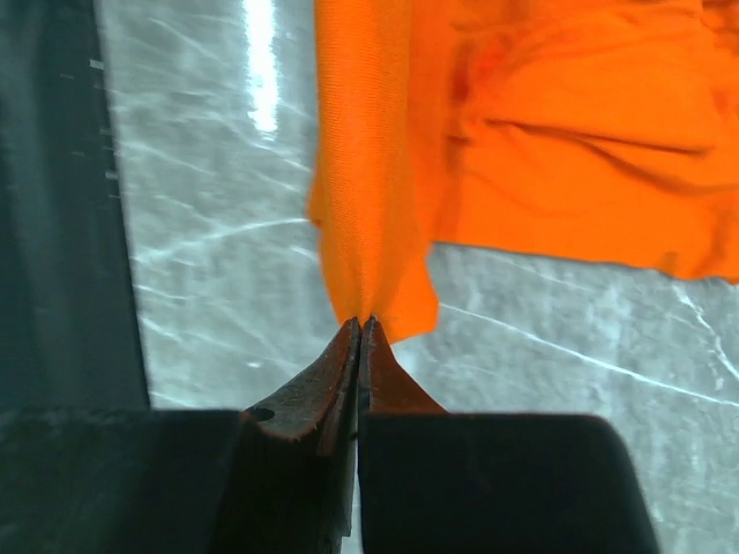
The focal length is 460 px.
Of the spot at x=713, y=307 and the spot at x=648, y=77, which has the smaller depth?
The spot at x=648, y=77.
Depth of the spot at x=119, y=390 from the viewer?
30.5 centimetres.
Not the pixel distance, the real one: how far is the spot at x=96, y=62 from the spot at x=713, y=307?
41.5 centimetres.
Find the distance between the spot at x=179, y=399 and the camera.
30.9 centimetres.
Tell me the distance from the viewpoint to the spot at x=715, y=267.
26.6 centimetres.
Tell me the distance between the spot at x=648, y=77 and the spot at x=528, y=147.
6.9 centimetres.
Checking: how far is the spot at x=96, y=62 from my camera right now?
26.6 centimetres.
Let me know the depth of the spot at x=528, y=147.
26.2 centimetres.
